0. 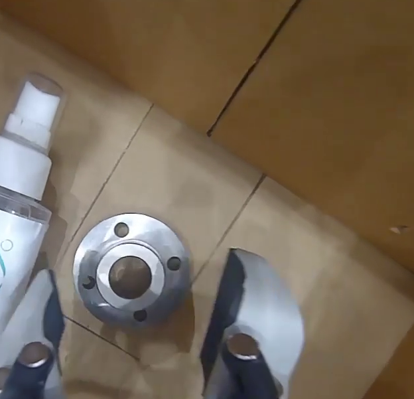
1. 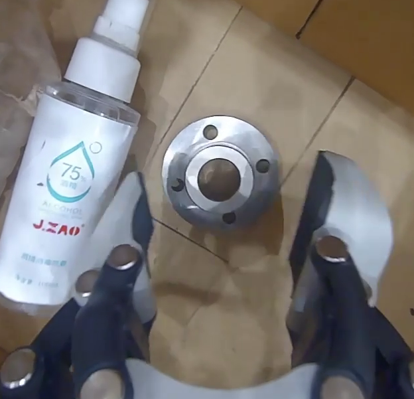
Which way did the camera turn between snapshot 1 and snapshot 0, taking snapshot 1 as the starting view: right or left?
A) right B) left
A) right
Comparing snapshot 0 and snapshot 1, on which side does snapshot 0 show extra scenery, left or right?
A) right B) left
A) right
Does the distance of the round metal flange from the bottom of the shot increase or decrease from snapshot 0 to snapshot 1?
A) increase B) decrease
A) increase
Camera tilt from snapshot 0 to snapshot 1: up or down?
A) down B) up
A) down
